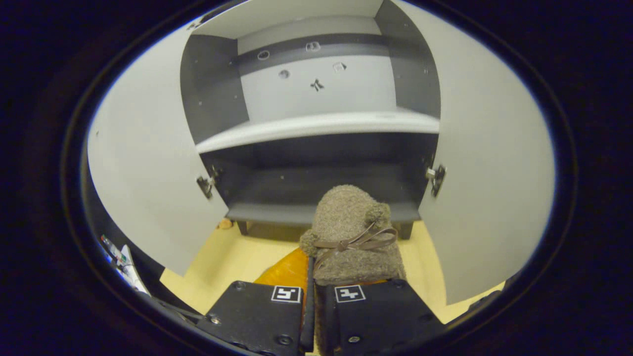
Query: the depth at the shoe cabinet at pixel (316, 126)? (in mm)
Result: It's about 202 mm away.
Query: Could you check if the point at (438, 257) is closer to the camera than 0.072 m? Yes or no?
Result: no
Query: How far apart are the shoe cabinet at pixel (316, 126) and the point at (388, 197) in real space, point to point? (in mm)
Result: Approximately 241 mm.
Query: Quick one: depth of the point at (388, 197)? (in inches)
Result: Depth: 13.0 in.
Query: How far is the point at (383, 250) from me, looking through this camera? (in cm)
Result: The depth is 9.8 cm.
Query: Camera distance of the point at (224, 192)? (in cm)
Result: Approximately 35.1 cm.
